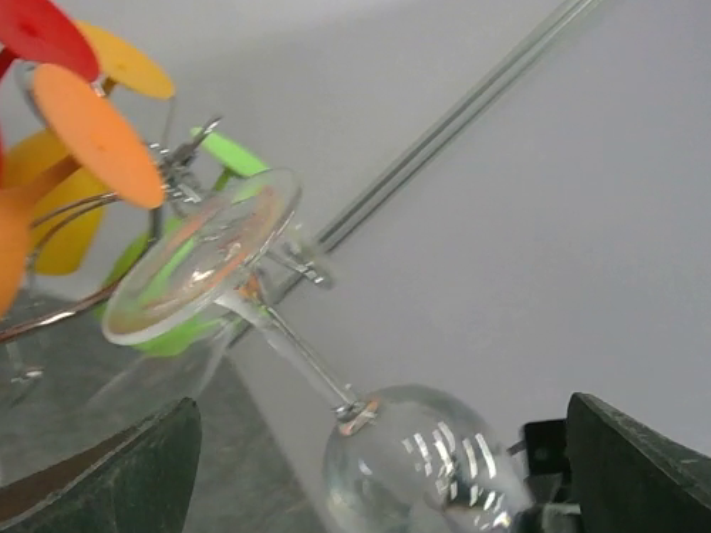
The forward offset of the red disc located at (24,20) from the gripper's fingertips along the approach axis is twenty-four centimetres.
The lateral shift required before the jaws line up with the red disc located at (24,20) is nineteen centimetres to the left.
